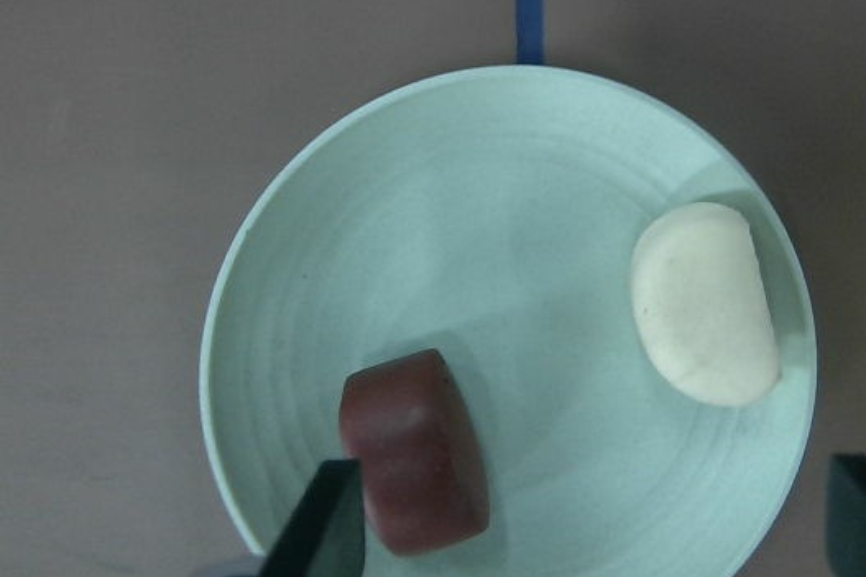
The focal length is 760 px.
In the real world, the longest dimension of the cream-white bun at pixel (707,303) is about 0.065 m.
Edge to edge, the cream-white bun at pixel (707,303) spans 0.041 m.
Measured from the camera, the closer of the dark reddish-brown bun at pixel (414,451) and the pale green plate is the dark reddish-brown bun.
